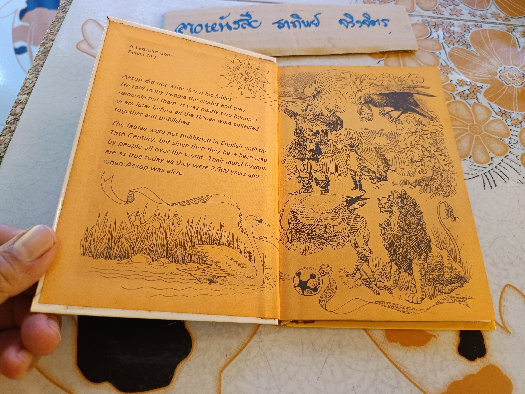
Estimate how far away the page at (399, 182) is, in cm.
22.9
